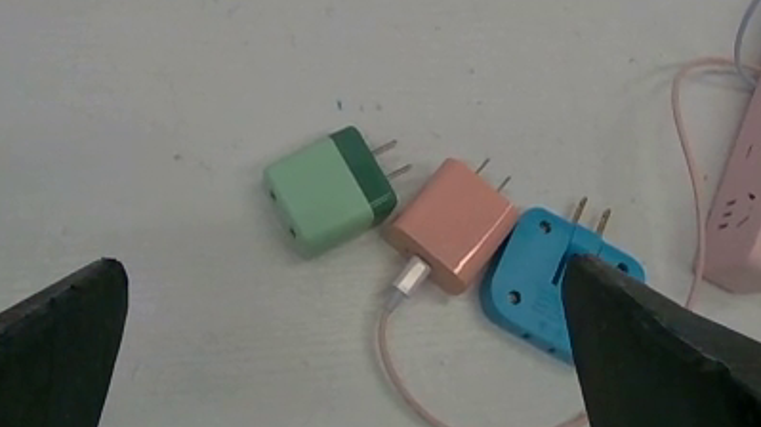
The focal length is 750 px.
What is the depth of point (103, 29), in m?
0.34
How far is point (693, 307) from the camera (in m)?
0.35
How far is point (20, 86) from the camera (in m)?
0.33
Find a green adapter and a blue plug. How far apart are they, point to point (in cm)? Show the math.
Green adapter: pixel (330, 191), depth ≈ 30.8 cm
Blue plug: pixel (521, 286), depth ≈ 31.8 cm
Gap across the image ≈ 9.1 cm
Depth gap = 31.8 - 30.8 = 1.0 cm
Distance = √(gap across the image² + depth gap²) = √(9.1² + 1.0²) = 9.2 cm
